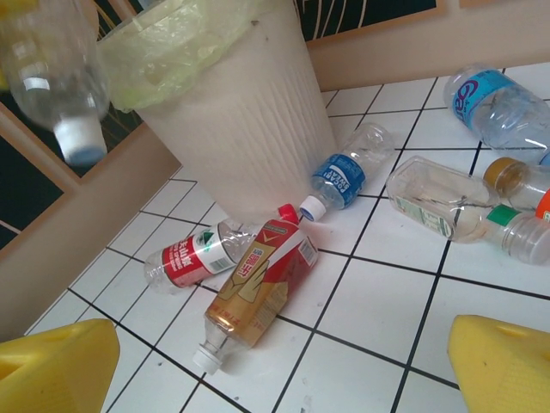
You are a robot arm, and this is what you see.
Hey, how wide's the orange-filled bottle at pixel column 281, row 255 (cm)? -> 6.4 cm.
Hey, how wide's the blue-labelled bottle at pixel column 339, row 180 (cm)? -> 5.8 cm.
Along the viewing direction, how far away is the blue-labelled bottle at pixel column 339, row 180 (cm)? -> 43.2 cm.
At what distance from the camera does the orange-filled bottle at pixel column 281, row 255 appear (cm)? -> 37.5 cm.
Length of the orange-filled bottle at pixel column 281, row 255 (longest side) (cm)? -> 17.8 cm.
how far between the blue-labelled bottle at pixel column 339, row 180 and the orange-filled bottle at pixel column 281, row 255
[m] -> 0.128 m.
